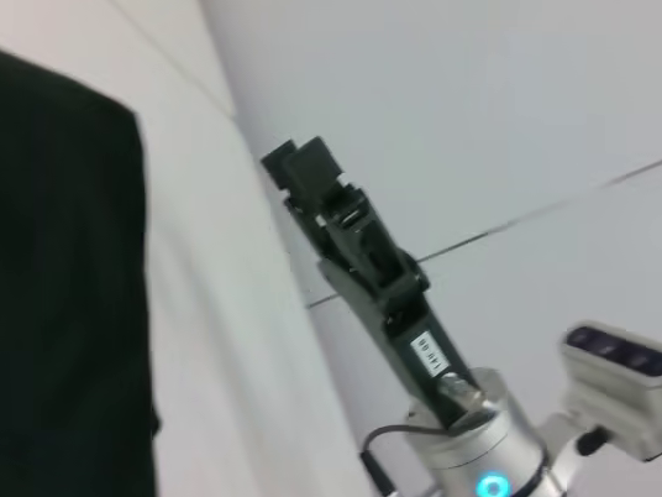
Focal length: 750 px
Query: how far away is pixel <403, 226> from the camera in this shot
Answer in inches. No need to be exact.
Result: 28 inches
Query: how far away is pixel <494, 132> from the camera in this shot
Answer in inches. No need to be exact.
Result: 27 inches
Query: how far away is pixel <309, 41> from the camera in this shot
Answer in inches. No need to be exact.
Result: 29 inches
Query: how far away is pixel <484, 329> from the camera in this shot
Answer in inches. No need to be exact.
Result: 27 inches
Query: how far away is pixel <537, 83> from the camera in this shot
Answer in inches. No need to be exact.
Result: 27 inches
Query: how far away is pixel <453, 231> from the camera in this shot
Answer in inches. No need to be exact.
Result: 27 inches
